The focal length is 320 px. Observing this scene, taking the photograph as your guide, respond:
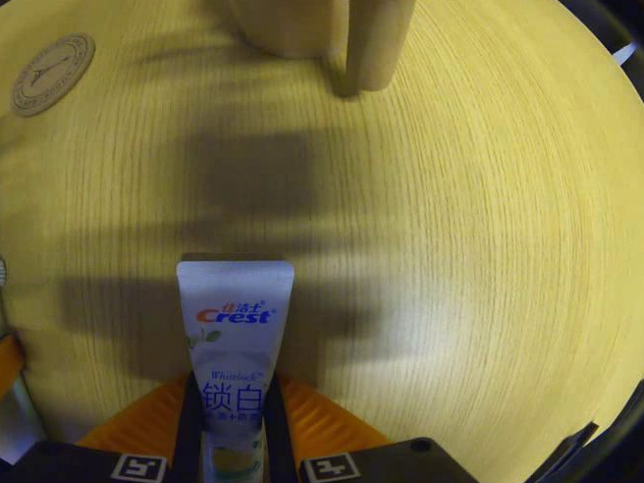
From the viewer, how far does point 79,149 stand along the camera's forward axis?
0.494 feet

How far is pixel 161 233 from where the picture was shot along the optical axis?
5.99 inches

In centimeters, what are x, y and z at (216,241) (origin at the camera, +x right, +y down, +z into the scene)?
(-5.4, 0.0, 15.4)

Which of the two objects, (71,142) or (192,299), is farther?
(71,142)

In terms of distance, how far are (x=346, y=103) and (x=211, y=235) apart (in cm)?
11.2

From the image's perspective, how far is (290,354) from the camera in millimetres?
154

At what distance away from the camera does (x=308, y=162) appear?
16.0cm

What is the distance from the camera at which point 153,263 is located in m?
0.15

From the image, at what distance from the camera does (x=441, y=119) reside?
0.17 m

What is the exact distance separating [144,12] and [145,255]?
0.743 ft

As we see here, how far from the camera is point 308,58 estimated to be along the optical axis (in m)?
0.16

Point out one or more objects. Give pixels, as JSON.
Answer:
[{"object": "white toothpaste tube", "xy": [235, 317]}, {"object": "coaster", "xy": [52, 74]}]

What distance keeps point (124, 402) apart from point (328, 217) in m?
0.18

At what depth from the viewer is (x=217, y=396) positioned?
10.7 centimetres

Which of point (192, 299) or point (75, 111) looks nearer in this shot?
point (192, 299)

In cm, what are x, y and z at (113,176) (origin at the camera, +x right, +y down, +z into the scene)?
(-12.0, -4.5, 15.2)

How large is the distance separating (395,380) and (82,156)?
9.61 inches
